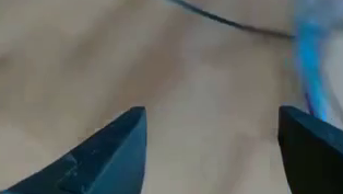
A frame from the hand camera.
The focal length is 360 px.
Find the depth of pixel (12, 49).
260 millimeters.
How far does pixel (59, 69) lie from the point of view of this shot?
252 millimeters.
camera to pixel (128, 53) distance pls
264 millimeters.
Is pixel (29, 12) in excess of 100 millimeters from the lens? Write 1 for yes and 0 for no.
1
